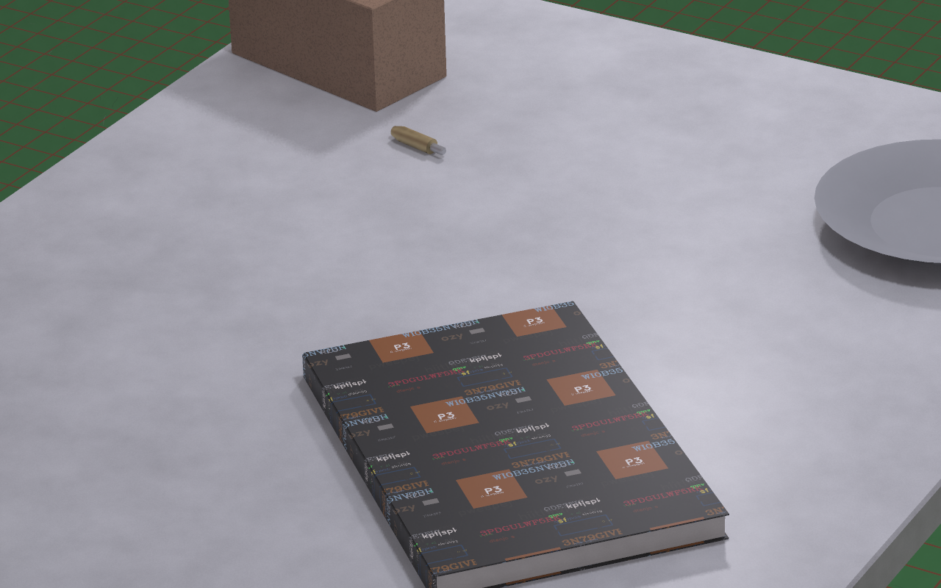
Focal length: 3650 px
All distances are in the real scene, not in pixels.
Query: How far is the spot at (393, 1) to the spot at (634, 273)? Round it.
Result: Somewhere around 1 ft.
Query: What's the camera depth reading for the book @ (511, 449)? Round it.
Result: Roughly 7 ft from the viewpoint.
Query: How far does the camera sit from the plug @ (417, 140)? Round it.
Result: Close to 8 ft.
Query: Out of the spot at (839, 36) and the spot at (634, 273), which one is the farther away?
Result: Probably the spot at (839, 36).
